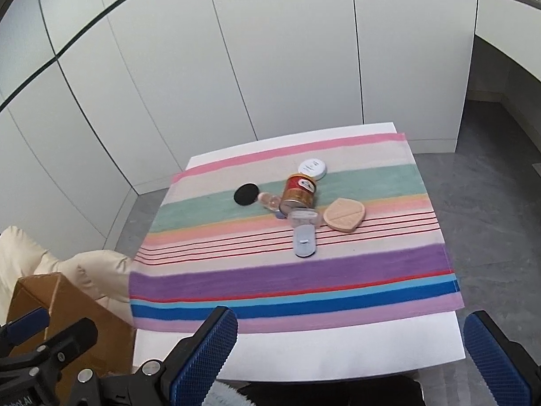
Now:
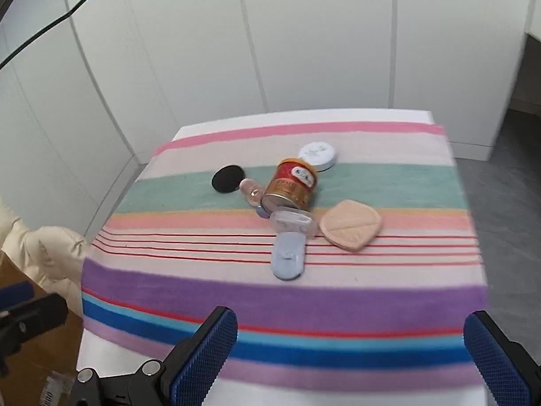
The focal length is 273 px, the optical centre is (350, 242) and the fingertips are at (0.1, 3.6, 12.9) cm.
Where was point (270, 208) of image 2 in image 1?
[286, 210]
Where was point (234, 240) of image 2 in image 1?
[261, 237]
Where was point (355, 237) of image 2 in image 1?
[349, 222]
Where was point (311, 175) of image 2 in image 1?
[312, 184]
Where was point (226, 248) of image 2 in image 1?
[256, 244]
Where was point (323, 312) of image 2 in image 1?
[334, 274]
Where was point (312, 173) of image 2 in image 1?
[312, 182]
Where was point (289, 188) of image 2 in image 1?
[299, 194]
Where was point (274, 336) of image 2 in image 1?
[302, 296]
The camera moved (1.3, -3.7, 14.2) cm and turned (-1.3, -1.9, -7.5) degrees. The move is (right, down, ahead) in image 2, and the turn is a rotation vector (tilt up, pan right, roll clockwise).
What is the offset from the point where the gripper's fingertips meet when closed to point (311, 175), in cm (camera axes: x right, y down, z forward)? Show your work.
In image 1: (312, 184)
Lens distortion: too large to triangulate
Estimated depth: about 33.4 cm
Right of the camera: about -4.9 cm
Down from the camera: about -8.4 cm
From the fingertips = (right, down, depth) - fingertips = (-4.9, -8.4, 33.4) - (0.1, 3.6, 12.9) = (-5.0, -12.0, 20.5) cm
Would closing now pinch that exact spot? no
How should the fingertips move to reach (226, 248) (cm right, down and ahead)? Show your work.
In image 1: (256, 244)
Lens distortion: too large to triangulate
Estimated depth: about 33.6 cm
Right of the camera: about -16.5 cm
Down from the camera: about 0.8 cm
From the fingertips = (right, down, depth) - fingertips = (-16.5, 0.8, 33.6) - (0.1, 3.6, 12.9) = (-16.6, -2.8, 20.7) cm
Would closing now pinch that exact spot? no
